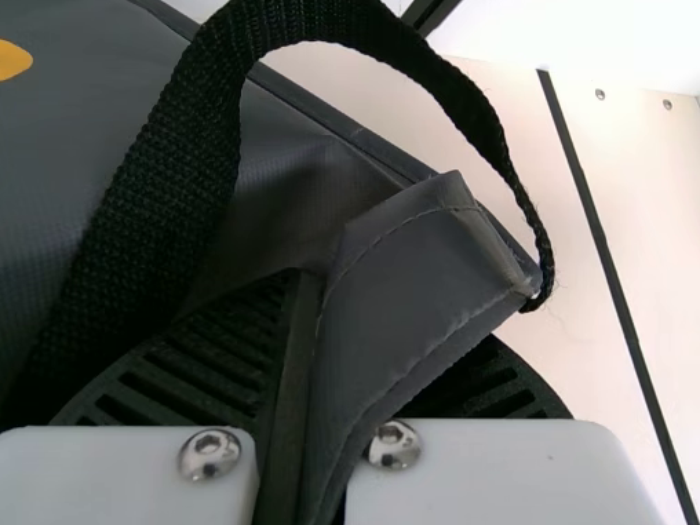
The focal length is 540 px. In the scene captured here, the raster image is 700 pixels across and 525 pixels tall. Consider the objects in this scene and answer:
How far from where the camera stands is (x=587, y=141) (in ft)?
1.79

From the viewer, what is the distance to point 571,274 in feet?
1.56

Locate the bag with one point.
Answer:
(404,273)

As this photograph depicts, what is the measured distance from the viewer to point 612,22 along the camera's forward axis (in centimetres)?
49.7

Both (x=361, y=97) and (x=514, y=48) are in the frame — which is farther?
(x=514, y=48)

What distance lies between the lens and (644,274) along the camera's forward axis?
1.708 ft

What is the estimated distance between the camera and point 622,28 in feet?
1.67

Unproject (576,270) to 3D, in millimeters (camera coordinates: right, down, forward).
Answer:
(205, 7, 479)

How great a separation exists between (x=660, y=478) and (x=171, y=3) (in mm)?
539

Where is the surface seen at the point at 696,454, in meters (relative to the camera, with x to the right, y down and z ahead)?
(0.314, 0.173, 0.479)

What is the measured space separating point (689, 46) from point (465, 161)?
338mm

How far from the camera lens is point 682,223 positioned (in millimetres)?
581

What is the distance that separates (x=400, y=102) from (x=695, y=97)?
19.46 inches

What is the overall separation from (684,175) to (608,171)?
0.14m

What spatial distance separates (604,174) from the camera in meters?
0.54

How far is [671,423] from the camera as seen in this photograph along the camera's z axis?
0.48 m
